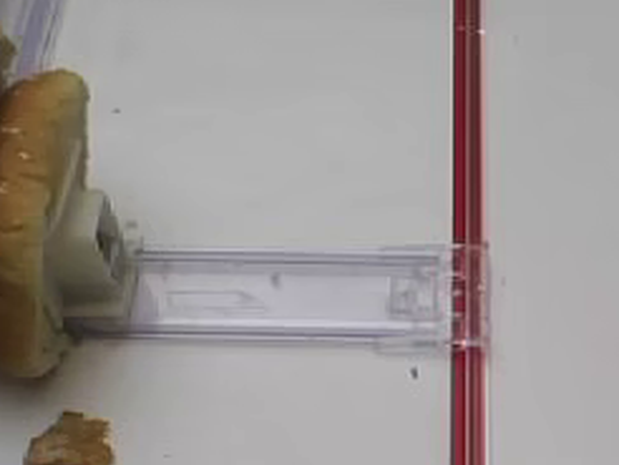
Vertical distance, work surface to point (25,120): 7.9 cm
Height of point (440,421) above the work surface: 0.0 cm
